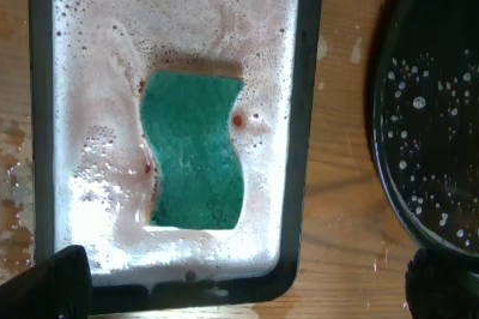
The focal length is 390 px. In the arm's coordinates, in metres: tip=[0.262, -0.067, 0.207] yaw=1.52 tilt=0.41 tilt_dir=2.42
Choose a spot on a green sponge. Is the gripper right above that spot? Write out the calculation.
Green sponge: at (187, 106)
Where the gripper would land: (179, 141)
Offset right in the picture ≈ 0.006 m
Offset up in the picture ≈ 0.025 m
Picture right, in the arm's axes = (cos(yaw), sin(yaw)) = (cos(1.52), sin(1.52)) = (0.051, 0.999)
Picture up, in the arm's axes = (-sin(yaw), cos(yaw)) = (-0.999, 0.051)
Move = offset right × picture right + offset up × picture up = 0.006 × (0.051, 0.999) + 0.025 × (-0.999, 0.051) = (-0.025, 0.007) m
New position = tip + move = (0.262, -0.067) + (-0.025, 0.007) = (0.237, -0.060) m
Distance to move = √((-0.025)² + 0.007²) = 0.026 m
Lined up (within 0.02 m)? 0.026 ≥ 0.02, so no
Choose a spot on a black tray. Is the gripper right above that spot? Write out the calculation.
Black tray: at (173, 295)
Where the gripper would land: (179, 141)
Offset right in the picture ≈ -0.007 m
Offset up in the picture ≈ -0.122 m
Picture right, in the arm's axes = (cos(yaw), sin(yaw)) = (cos(1.52), sin(1.52)) = (0.051, 0.999)
Picture up, in the arm's axes = (-sin(yaw), cos(yaw)) = (-0.999, 0.051)
Move = offset right × picture right + offset up × picture up = -0.007 × (0.051, 0.999) + (-0.122) × (-0.999, 0.051) = (0.122, -0.013) m
New position = tip + move = (0.262, -0.067) + (0.122, -0.013) = (0.384, -0.080) m
Distance to move = √(0.122² + (-0.013)²) = 0.123 m
Lined up (within 0.02 m)? 0.123 ≥ 0.02, so no
